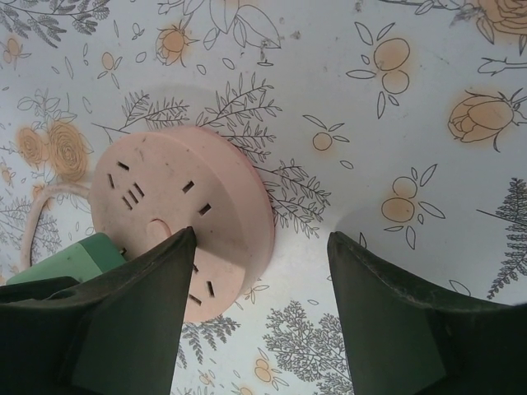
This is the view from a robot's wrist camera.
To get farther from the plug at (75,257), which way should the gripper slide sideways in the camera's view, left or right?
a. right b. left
a.
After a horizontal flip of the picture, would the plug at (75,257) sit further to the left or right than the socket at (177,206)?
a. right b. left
a.
